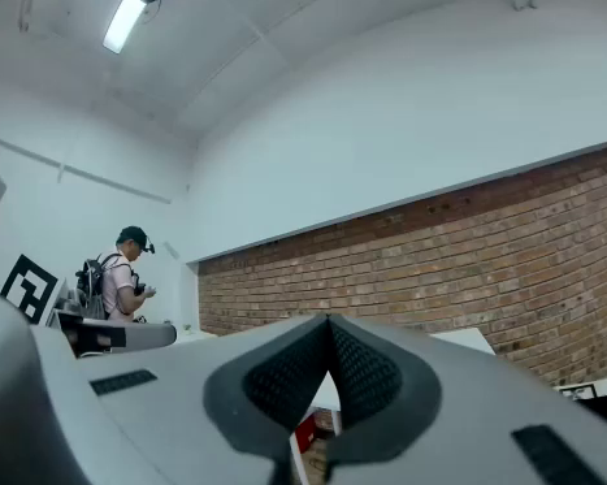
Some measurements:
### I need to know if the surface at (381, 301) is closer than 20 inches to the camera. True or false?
false

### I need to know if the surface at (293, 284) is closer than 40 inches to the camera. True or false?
false

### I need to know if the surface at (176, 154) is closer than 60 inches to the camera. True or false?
false

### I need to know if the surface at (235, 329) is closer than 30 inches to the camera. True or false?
false

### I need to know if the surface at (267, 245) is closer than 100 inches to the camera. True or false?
true

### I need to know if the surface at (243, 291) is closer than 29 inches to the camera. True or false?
false

